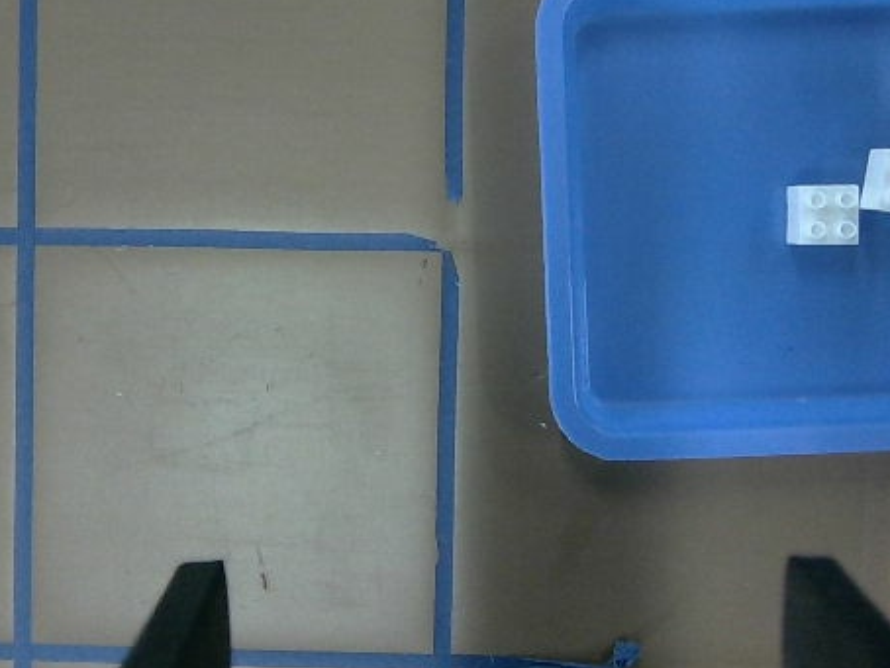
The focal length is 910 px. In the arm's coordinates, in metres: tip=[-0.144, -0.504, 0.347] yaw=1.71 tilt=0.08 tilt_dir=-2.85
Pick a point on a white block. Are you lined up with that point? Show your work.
White block: pixel (820, 208)
Where the gripper would land: (471, 330)
Gap right in the image: about 0.187 m
Gap up in the image: about 0.066 m
Image right, in the arm's axes = (cos(yaw), sin(yaw)) = (cos(1.71), sin(1.71)) = (-0.139, 0.990)
Image up, in the arm's axes = (-sin(yaw), cos(yaw)) = (-0.990, -0.139)
Move = gap right * image right + gap up * image up = 0.187 * (-0.139, 0.990) + 0.066 * (-0.990, -0.139) = (-0.091, 0.176) m
Goal = tip + move = (-0.144, -0.504) + (-0.091, 0.176) = (-0.235, -0.328) m
Distance to move = sqrt((-0.091)^2 + 0.176^2) = 0.198 m
Lined up (within 0.02 m)? 0.198 >= 0.02, so no
